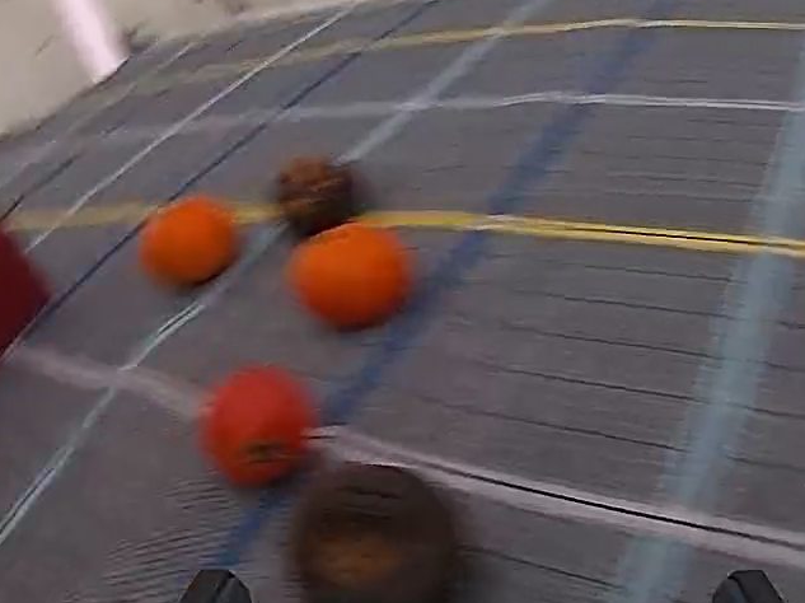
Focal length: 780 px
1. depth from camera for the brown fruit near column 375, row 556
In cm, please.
15 cm
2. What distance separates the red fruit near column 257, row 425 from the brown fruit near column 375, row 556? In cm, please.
6 cm
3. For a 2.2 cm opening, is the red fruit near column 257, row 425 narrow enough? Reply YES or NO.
NO
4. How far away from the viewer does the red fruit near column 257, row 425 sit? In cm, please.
20 cm
